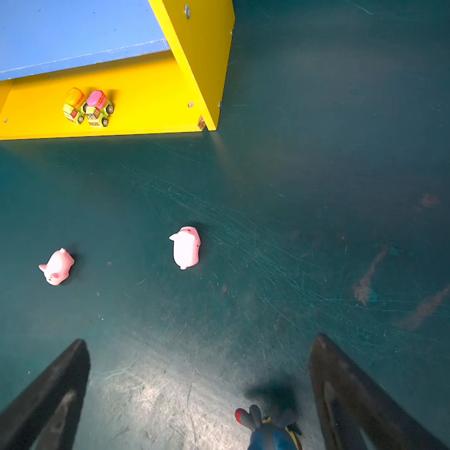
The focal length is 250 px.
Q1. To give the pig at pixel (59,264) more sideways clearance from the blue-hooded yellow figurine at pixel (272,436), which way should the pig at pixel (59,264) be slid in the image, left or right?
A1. left

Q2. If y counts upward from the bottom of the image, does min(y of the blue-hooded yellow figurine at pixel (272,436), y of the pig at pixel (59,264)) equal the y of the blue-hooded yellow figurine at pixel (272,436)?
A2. yes

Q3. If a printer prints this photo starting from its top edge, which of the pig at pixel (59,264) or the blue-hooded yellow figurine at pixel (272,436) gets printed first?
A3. the pig

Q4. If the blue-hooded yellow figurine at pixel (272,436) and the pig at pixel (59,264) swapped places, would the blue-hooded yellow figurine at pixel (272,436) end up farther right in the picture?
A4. no

